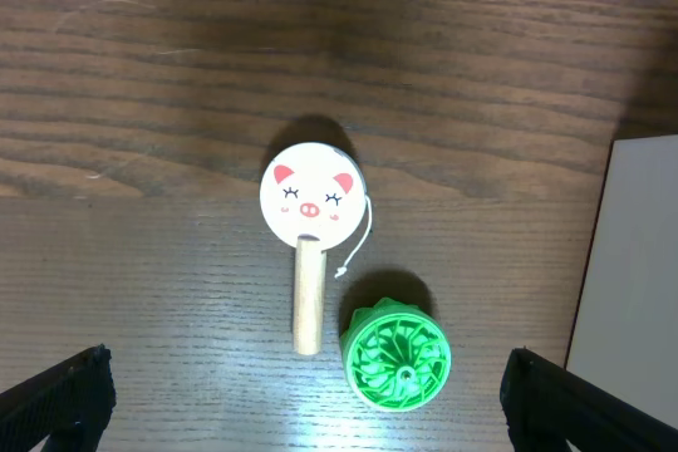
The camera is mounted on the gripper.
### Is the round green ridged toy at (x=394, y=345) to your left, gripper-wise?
no

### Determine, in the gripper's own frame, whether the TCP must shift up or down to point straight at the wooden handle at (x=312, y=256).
down

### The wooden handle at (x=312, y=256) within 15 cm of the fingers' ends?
yes

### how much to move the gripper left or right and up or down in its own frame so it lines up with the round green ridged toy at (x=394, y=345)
right by 44 mm; down by 61 mm

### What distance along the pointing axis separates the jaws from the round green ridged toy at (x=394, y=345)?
76 mm

